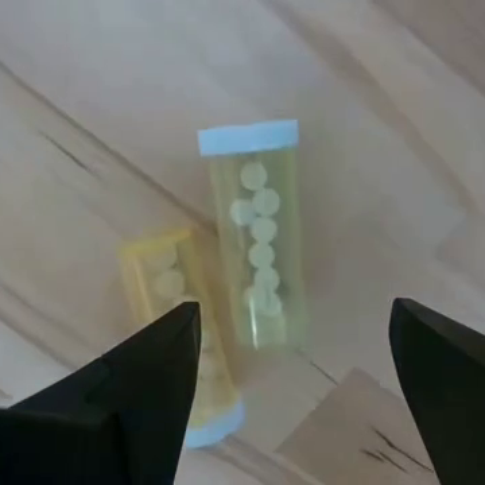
How long is it, the pale yellowish bottle at <248, 148>?
Options: 0.07m | 0.12m
0.07m
Check whether the pale yellowish bottle at <248, 148> measures more than 0.05m from side to side.
Options: No | Yes
No
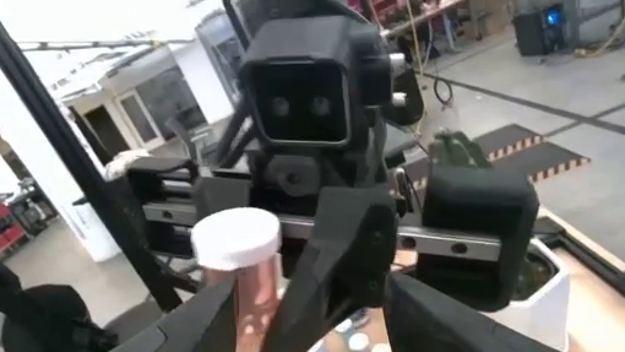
Check whether the white cap at <235, 237> measures more than 0.01m from side to side.
Options: No | Yes
Yes
